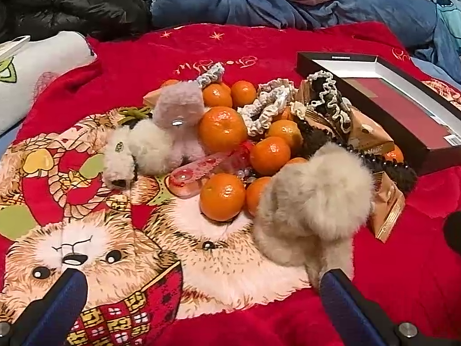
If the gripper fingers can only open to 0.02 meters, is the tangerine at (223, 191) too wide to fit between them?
Yes.
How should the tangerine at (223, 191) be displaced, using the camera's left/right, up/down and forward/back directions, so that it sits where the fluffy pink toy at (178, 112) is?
0.036 meters left / 0.064 meters up / 0.005 meters forward.
